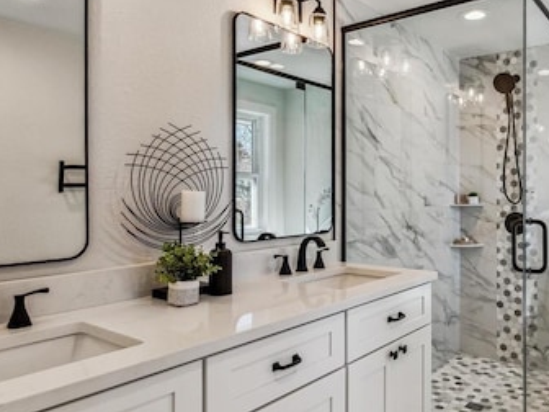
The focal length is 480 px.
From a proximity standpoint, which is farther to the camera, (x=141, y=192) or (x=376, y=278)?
(x=376, y=278)

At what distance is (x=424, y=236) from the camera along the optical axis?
2.90 metres

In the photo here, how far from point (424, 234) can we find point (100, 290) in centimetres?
196

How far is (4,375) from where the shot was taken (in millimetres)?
1301

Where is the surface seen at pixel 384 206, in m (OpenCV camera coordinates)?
(0.64, 0.00, 2.70)

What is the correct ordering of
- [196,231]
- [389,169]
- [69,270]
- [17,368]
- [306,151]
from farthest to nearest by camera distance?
1. [389,169]
2. [306,151]
3. [196,231]
4. [69,270]
5. [17,368]

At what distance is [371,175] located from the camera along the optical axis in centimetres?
263

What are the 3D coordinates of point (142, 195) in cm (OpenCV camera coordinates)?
(-43, -4, 173)

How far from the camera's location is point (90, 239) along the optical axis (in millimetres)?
1607

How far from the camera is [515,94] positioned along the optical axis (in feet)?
7.82

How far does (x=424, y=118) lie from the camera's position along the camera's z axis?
291 cm

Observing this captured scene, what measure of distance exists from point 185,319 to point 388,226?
1.59 meters

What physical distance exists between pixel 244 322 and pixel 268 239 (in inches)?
32.2

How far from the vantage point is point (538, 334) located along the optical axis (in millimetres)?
2495

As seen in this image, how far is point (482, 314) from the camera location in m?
2.94

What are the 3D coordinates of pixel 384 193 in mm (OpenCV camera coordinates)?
(647, -71, 2706)

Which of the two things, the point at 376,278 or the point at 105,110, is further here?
the point at 376,278

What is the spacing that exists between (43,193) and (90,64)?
1.39ft

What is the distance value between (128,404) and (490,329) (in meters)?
2.52

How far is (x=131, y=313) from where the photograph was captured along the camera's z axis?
1.51 metres

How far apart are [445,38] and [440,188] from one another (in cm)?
94

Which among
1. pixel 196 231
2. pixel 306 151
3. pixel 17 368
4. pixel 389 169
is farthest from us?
pixel 389 169
